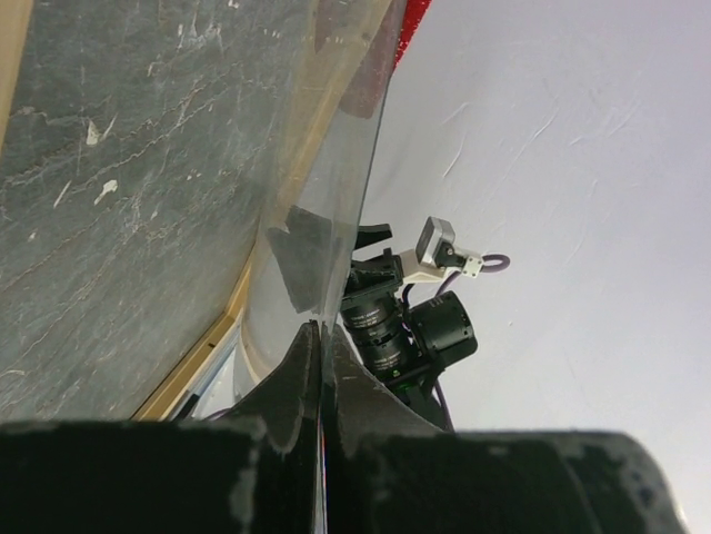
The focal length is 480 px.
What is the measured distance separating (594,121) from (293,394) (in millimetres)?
656

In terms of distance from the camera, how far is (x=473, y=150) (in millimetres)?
656

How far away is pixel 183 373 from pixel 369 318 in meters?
0.184

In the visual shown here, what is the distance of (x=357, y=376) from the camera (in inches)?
3.79

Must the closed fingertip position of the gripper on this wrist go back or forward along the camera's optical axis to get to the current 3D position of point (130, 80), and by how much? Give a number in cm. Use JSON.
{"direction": "back", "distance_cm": 2.3}

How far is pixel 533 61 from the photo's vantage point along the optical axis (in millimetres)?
607

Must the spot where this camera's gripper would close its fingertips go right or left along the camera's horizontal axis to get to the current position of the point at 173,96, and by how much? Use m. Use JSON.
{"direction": "left", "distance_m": 0.049}

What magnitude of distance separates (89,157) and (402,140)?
57.1 centimetres

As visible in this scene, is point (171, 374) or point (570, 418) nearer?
point (171, 374)

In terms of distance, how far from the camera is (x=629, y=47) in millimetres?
590

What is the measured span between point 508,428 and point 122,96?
2.691ft

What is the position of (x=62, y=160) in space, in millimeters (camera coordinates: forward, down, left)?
(115, -26, 73)

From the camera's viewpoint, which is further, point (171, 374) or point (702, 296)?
point (702, 296)

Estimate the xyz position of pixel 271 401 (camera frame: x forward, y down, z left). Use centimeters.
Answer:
(8.3, 2.3, 1.5)

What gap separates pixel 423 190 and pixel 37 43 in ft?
2.030

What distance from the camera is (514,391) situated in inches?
30.96

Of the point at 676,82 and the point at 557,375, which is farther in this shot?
the point at 557,375

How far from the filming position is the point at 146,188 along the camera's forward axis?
0.170 meters

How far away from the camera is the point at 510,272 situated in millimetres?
713

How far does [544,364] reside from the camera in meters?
0.762

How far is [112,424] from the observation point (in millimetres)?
32

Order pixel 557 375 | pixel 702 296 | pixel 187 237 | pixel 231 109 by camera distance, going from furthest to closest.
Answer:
pixel 557 375 → pixel 702 296 → pixel 187 237 → pixel 231 109

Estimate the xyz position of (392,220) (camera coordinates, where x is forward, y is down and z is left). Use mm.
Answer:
(706, -67, -53)

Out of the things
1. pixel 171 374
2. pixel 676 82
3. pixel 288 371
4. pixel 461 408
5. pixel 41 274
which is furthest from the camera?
pixel 461 408

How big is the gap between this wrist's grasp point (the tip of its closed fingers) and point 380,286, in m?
0.307

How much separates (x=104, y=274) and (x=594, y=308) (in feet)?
2.305

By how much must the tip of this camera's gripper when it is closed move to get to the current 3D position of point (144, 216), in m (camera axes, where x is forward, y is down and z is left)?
(0.033, -0.039, 0.071)
